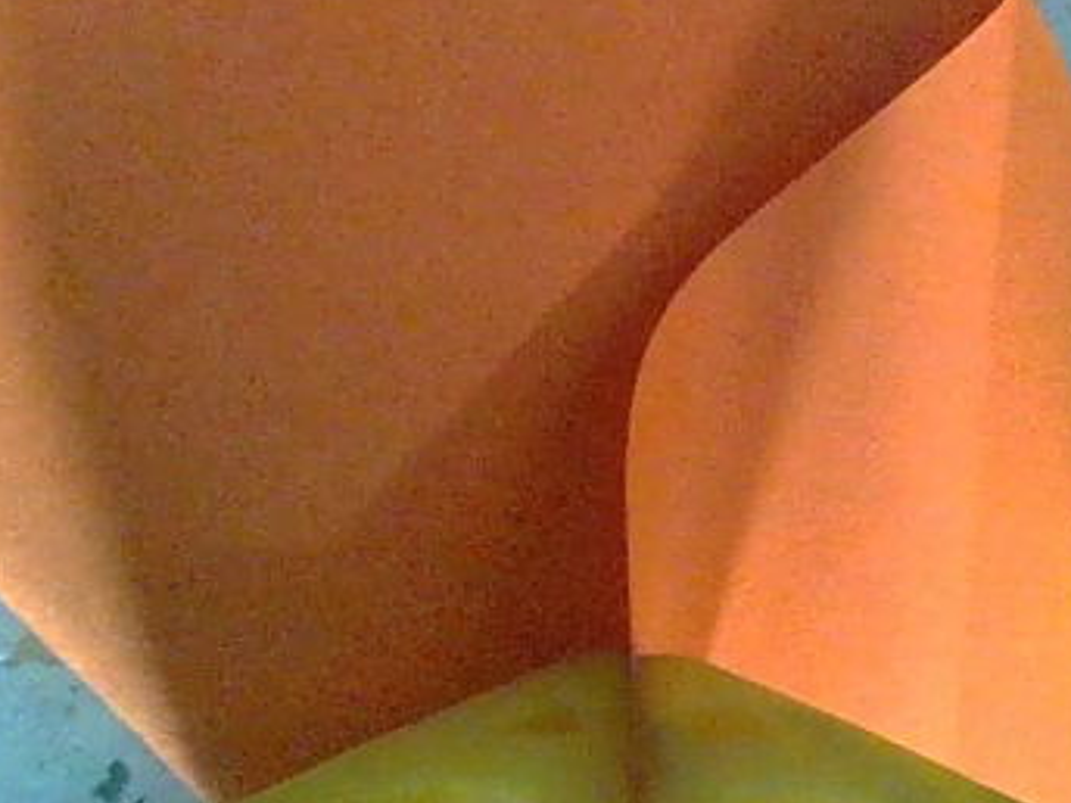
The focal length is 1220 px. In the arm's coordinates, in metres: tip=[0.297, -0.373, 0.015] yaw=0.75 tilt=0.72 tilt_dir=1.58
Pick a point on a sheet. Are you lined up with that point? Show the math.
Sheet: pixel (244, 4)
Spot straight below the gripper: (619, 718)
Gap right in the picture ≈ -0.030 m
Gap up in the picture ≈ 0.053 m
Picture right, in the arm's axes = (cos(yaw), sin(yaw)) = (cos(0.75), sin(0.75)) = (0.732, 0.682)
Picture up, in the arm's axes = (-sin(yaw), cos(yaw)) = (-0.682, 0.732)
Move = gap right * picture right + gap up * picture up = -0.030 * (0.732, 0.682) + 0.053 * (-0.682, 0.732) = (-0.058, 0.018) m
New position = tip + move = (0.297, -0.373) + (-0.058, 0.018) = (0.239, -0.355) m
Distance to move = sqrt((-0.058)^2 + 0.018^2) = 0.061 m
Lined up (within 0.02 m)? 0.061 >= 0.02, so no
